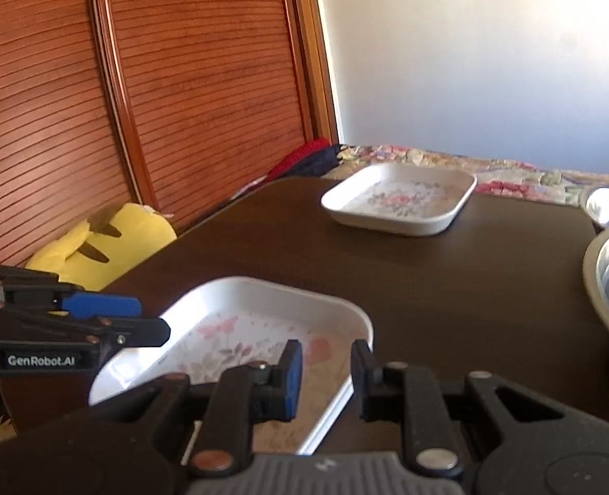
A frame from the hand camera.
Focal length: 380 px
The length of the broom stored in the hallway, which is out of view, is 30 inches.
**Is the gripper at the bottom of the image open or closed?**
The gripper is open, with a gap between its jaws.

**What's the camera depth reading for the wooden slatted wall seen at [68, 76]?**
The wooden slatted wall seen at [68, 76] sits about 66.9 cm away.

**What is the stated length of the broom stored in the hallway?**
30 inches

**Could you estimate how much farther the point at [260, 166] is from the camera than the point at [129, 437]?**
Around 111.7 cm deeper.

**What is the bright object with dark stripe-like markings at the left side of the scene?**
A yellow, soft-looking item

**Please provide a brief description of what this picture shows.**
Two white trays with floral designs rest on a dark table in a room with slatted reddish-brown woodwork, with black gripper parts visible in the foreground.

